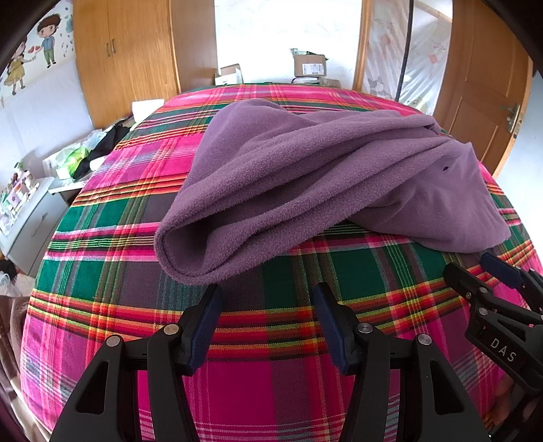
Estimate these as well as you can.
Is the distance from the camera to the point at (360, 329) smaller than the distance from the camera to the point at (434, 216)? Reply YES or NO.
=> YES.
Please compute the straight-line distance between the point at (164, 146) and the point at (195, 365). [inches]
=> 11.4
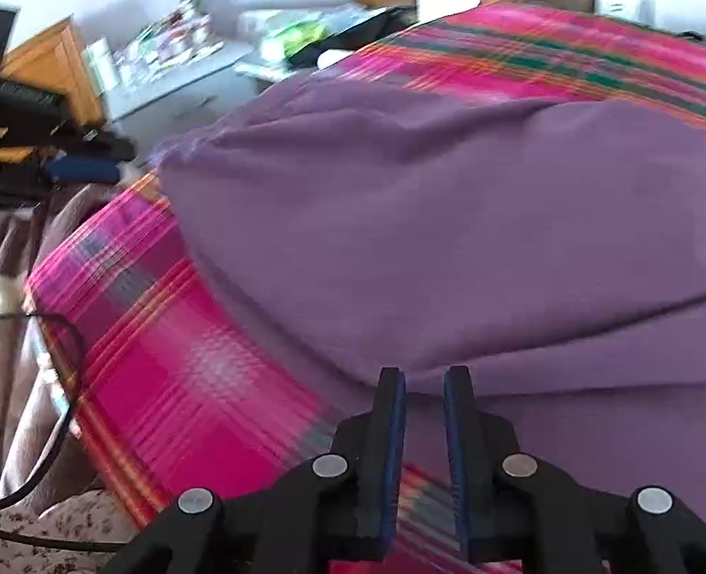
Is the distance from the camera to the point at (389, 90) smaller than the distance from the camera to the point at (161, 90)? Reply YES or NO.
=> YES.
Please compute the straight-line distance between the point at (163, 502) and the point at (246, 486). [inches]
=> 1.5
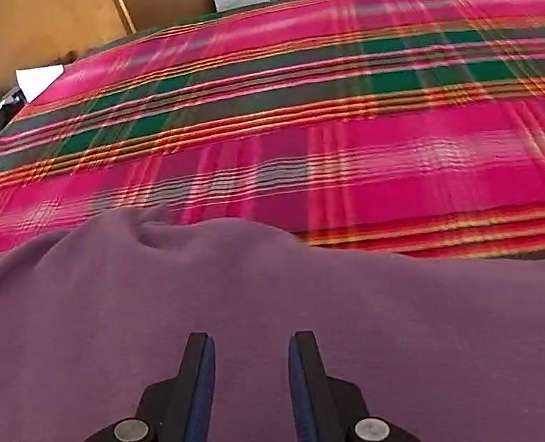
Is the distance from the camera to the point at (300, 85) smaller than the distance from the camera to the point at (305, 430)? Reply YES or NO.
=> NO.
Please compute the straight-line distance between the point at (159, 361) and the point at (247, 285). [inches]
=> 2.0
